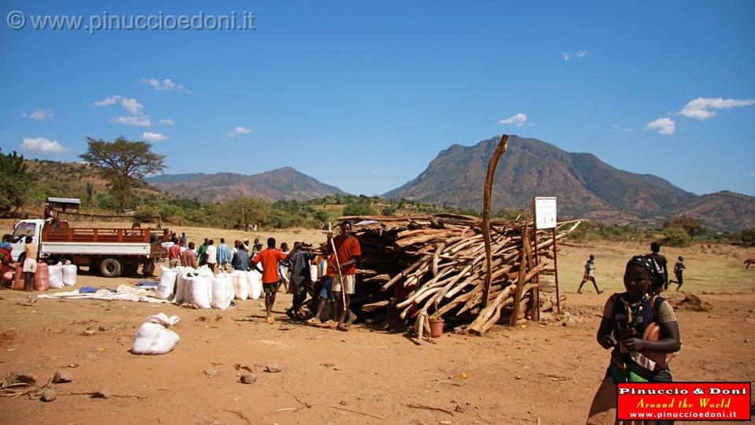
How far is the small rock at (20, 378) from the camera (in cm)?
498.4
